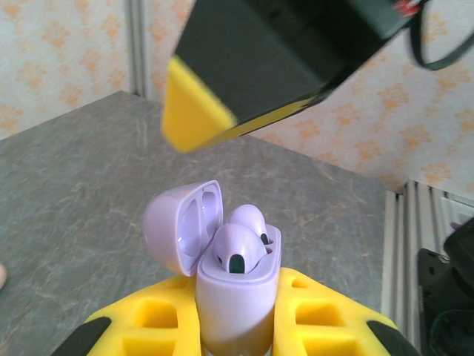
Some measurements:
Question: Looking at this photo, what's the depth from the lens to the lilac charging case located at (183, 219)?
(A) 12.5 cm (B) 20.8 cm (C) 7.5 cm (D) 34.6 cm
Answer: C

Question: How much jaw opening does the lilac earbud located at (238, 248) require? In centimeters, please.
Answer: 1.3 cm.

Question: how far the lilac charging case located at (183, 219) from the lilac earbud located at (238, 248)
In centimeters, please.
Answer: 1.7 cm.

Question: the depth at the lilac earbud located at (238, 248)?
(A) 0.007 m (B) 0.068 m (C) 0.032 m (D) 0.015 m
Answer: B

